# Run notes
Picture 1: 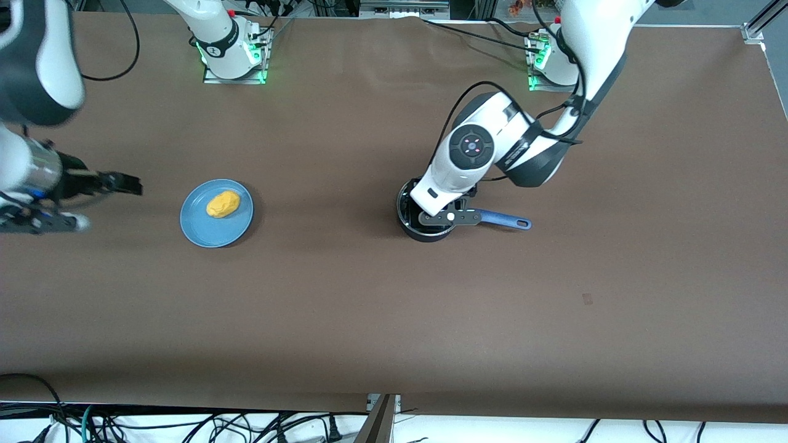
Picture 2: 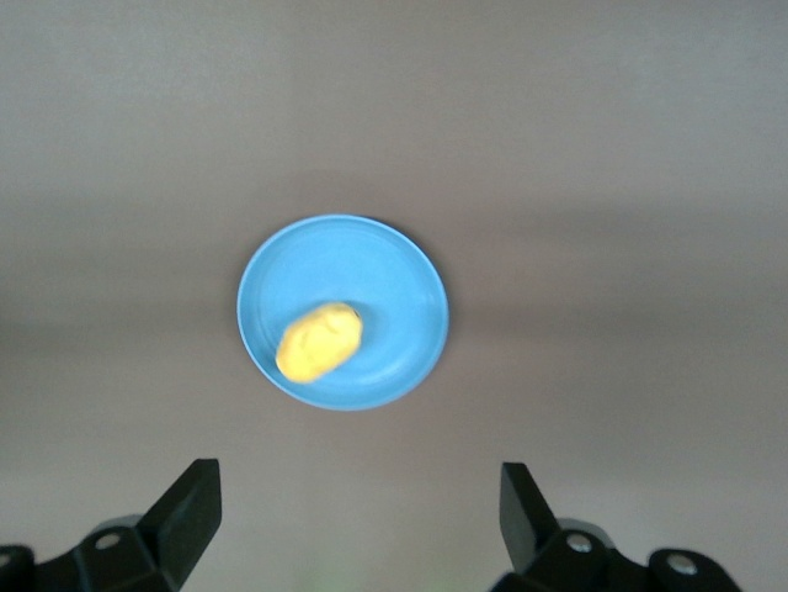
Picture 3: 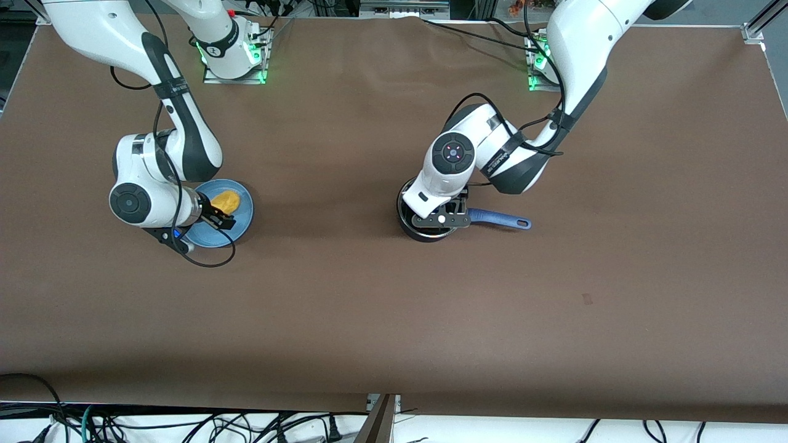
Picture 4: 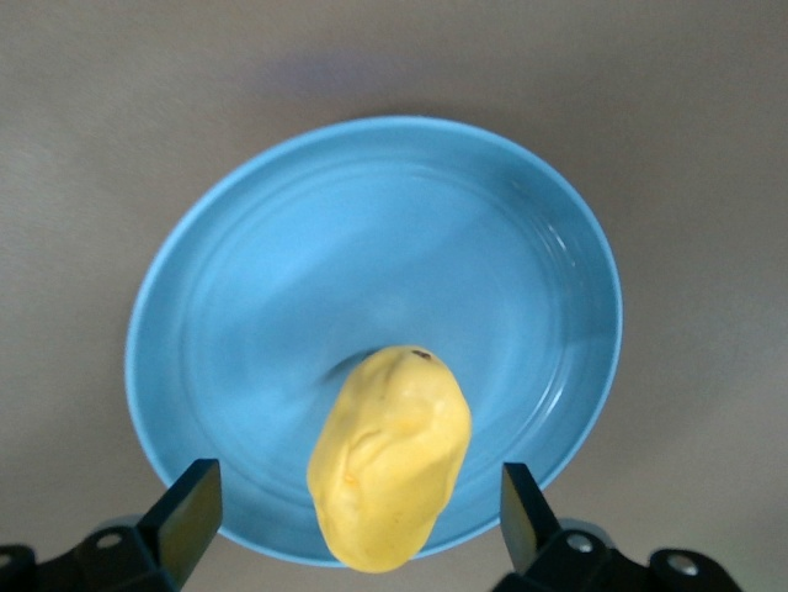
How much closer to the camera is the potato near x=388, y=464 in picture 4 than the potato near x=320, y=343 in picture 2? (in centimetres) 25.5 centimeters
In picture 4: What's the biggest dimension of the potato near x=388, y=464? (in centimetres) 8.7 centimeters
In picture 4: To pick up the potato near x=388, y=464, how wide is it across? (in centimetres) 5.5 centimeters
